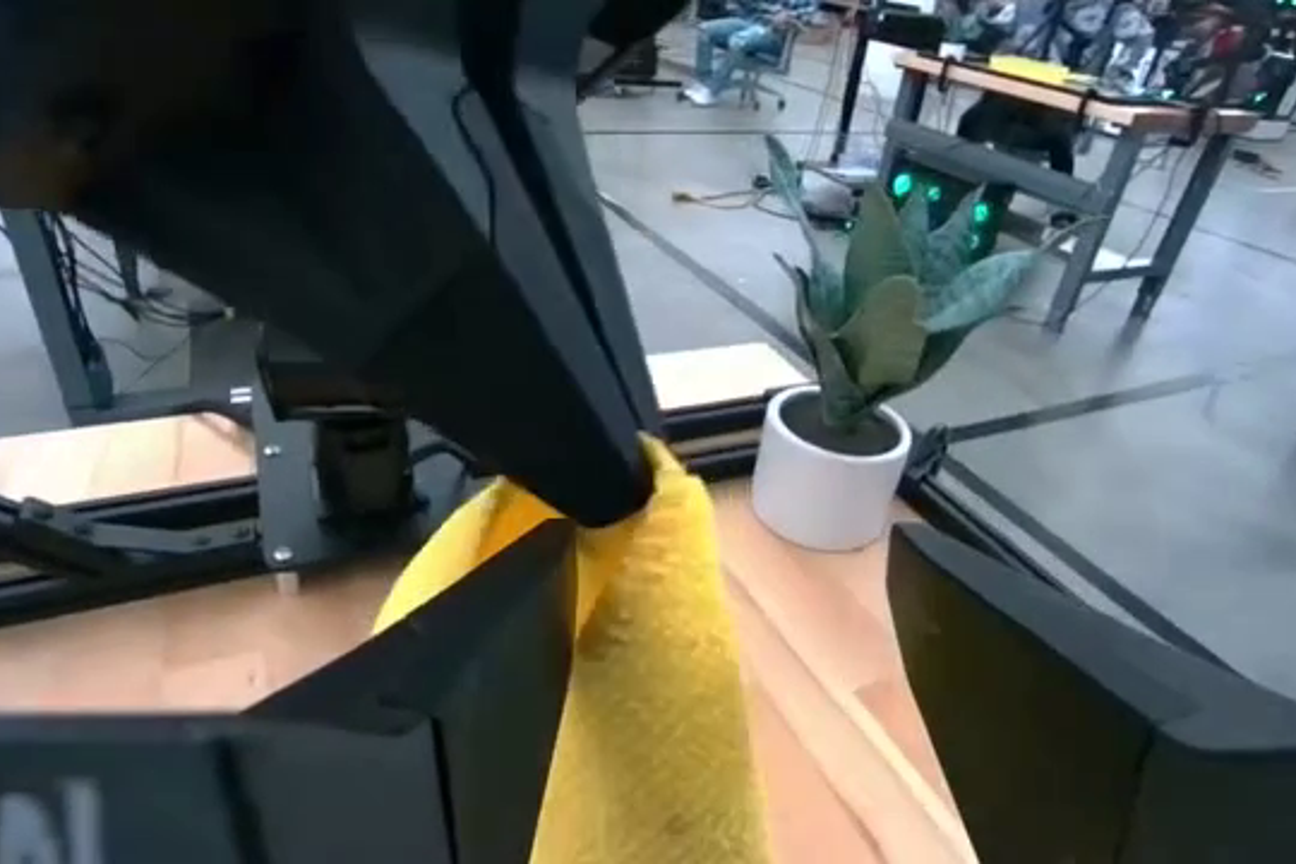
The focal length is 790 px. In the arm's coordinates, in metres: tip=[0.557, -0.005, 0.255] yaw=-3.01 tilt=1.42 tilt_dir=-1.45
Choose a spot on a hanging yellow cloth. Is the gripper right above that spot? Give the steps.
Hanging yellow cloth: pixel (642, 649)
Going straight down, the gripper lands at: (724, 563)
Offset right in the image ≈ -0.011 m
Offset up in the image ≈ -0.014 m
Image right, in the arm's axes = (cos(yaw), sin(yaw)) = (cos(-3.01), sin(-3.01)) = (-0.991, -0.131)
Image up, in the arm's axes = (-sin(yaw), cos(yaw)) = (0.131, -0.991)
Move = offset right × image right + offset up × image up = -0.011 × (-0.991, -0.131) + (-0.014) × (0.131, -0.991) = (0.009, 0.015) m
Target = tip + move = (0.557, -0.005) + (0.009, 0.015) = (0.566, 0.010) m
Length of the move = √(0.009² + 0.015²) = 0.017 m
Lined up (within 0.02 m)? 0.017 < 0.02, so yes
